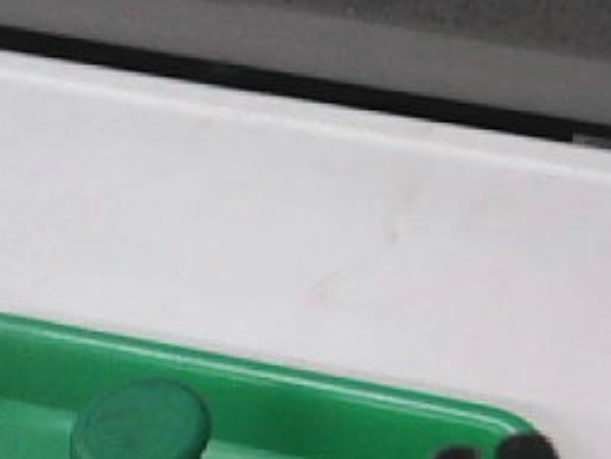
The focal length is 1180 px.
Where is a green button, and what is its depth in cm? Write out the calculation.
Pixel: (138, 443)
Endpoints: (70, 440), (208, 440)
Apparent span = 208 − 70 = 138 px
Physical span ≈ 3.7 cm
Depth = focal length × physical span / apparent span = 1180 × 3.7 / 138 = 31.6 cm
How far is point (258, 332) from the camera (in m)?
0.47
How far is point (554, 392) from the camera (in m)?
0.45
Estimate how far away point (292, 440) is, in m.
0.42
